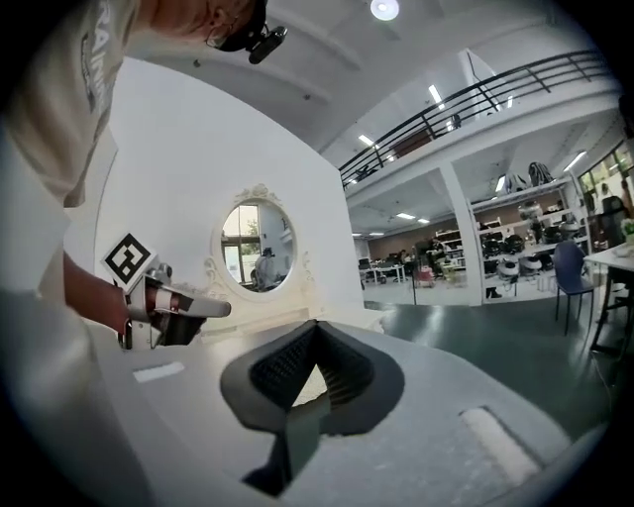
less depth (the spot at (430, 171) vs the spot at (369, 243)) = spot at (430, 171)
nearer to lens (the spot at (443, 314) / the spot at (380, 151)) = spot at (443, 314)
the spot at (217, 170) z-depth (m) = 0.76
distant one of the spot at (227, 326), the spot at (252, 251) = spot at (252, 251)
